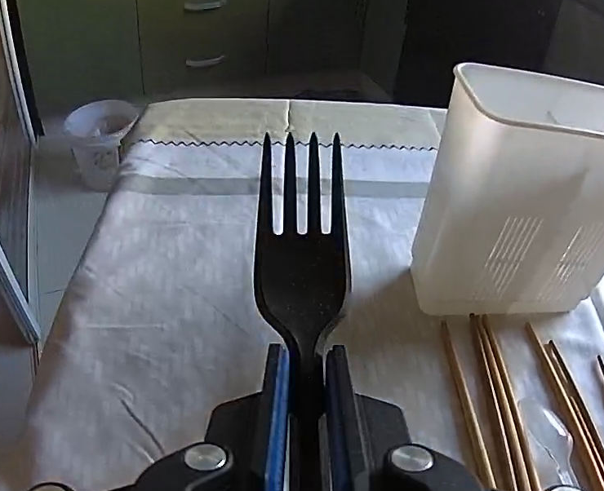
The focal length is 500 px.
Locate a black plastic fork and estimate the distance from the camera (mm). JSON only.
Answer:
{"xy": [303, 258], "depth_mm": 138}

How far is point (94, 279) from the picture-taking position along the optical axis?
327 mm

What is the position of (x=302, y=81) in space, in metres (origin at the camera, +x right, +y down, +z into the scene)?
(0.001, -0.647, 1.920)

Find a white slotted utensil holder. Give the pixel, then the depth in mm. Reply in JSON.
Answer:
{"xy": [542, 193], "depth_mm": 245}

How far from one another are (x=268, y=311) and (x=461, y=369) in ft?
0.682

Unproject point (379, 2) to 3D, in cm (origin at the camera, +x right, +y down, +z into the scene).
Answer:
(28.4, -89.4, 168.7)

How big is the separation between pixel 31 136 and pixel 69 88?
21.4 centimetres

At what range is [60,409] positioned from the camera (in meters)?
0.257

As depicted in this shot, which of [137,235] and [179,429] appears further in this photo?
[137,235]

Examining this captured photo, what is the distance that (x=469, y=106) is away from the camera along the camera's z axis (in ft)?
0.751

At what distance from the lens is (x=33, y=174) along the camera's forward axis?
1471mm

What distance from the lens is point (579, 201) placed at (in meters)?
0.249

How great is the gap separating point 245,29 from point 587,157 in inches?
65.18

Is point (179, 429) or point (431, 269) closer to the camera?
point (179, 429)

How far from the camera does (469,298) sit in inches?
12.30

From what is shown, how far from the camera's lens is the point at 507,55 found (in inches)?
46.96

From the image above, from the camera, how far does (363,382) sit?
289mm

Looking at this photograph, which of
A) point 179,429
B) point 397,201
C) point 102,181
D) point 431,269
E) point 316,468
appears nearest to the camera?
point 316,468

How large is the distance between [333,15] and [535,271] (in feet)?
5.601
